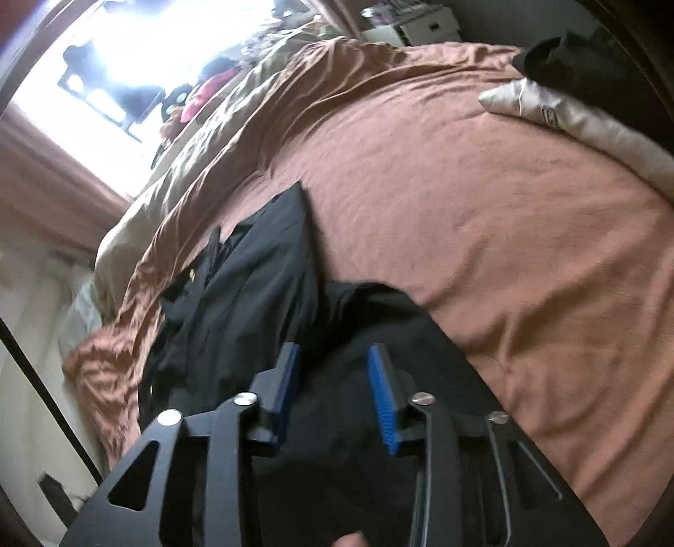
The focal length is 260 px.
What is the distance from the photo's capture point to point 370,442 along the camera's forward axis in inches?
7.03

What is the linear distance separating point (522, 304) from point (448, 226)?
0.104 metres

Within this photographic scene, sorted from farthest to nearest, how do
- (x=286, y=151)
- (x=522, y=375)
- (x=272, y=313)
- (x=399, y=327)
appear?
(x=286, y=151)
(x=272, y=313)
(x=399, y=327)
(x=522, y=375)

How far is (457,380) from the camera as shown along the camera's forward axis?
16.8cm

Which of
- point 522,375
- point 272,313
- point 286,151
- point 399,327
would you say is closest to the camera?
point 522,375

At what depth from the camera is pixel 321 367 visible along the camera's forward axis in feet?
0.798

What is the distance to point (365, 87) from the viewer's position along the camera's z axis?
478 millimetres

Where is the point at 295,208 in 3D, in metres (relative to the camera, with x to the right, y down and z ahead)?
(-0.055, -0.108, 0.392)

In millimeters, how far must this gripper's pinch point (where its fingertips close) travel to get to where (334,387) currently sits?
110

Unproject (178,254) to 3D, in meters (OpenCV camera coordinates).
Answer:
(-0.477, -0.080, 0.740)

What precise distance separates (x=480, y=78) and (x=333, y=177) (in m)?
0.320

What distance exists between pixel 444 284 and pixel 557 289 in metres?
0.099

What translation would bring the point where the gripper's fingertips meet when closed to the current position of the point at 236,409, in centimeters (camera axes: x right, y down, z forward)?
(-3.0, 0.3, -5.7)

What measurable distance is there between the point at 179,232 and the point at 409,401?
83.5 cm

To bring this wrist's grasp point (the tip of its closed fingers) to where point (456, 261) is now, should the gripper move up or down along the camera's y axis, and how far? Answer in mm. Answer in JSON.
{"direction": "up", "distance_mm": 53}

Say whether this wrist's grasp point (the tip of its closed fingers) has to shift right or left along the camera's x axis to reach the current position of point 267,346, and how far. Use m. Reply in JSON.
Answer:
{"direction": "left", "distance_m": 0.072}

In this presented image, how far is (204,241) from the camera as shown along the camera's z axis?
63.9 centimetres

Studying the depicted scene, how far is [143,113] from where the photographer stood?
3.966ft

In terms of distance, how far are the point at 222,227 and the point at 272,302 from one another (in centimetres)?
36.7

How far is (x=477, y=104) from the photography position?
0.280m

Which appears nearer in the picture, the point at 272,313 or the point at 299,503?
the point at 299,503

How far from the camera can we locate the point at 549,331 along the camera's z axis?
143 millimetres

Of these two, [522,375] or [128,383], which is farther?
[128,383]

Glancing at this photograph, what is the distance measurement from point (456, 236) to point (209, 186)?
0.683m

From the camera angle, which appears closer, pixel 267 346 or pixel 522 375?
pixel 522 375

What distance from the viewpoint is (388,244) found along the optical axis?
26.9cm

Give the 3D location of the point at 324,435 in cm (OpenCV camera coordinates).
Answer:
(-0.6, 13.2, 20.2)
